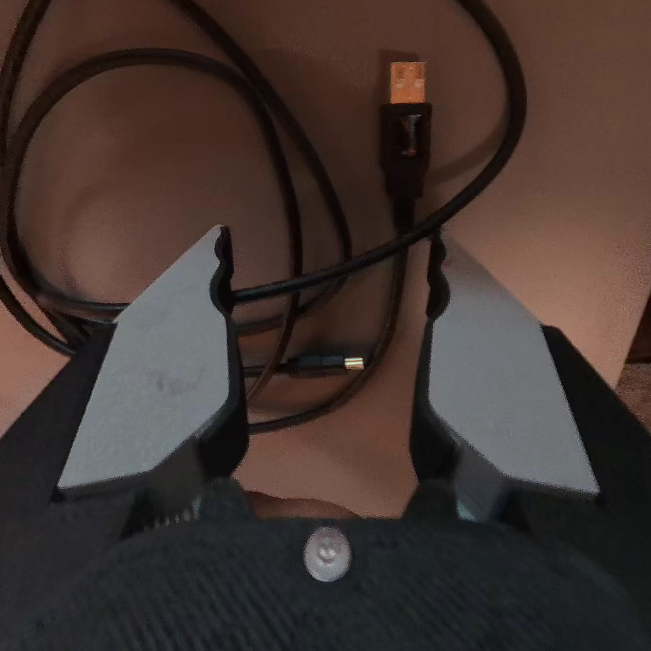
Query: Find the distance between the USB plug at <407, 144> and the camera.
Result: approx. 0.131 m
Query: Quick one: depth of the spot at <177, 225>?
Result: approx. 0.164 m
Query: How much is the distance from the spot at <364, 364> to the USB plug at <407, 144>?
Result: approx. 0.091 m
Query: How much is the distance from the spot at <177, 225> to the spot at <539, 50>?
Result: approx. 0.144 m
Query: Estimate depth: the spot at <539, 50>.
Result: approx. 0.118 m
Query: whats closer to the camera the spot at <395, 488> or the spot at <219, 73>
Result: the spot at <219, 73>
